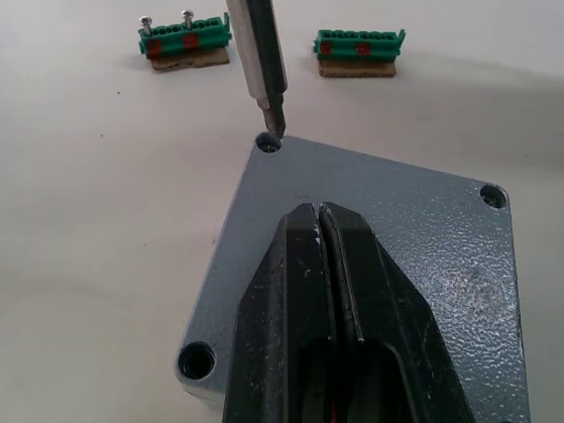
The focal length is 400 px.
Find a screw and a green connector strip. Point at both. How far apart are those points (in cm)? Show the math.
Screw: pixel (188, 14), depth: about 19.4 cm
Green connector strip: pixel (333, 44), depth: about 20.2 cm
Difference in the image plane: about 7.3 cm
Depth difference = 20.2 - 19.4 = 0.8 cm
Distance = sqrt(difference in the image plane^2 + depth difference^2) = sqrt(7.3^2 + 0.8^2) = 7.3 cm
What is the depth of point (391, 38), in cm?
20.5
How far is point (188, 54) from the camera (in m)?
0.205
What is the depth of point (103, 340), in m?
0.123
